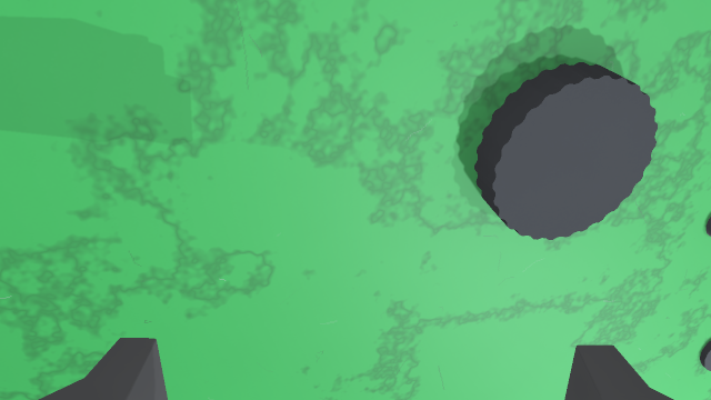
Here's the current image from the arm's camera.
(1) Which direction along the image's vertical axis must the gripper shift to point at the cap at x=566, y=150?
Solution: up
(2) What's the straight-line gap from fingertip to point x=489, y=160?
Solution: 9.6 cm
(3) Is the cap at x=566, y=150 sitting left or right of the fingertips?
Solution: right
(4) find the forward offset of the cap at x=566, y=150 from the fingertips along the approach axis
Solution: 9.0 cm
(5) Is point x=242, y=225 positioned to the left or right of the gripper in this frame?
Solution: left
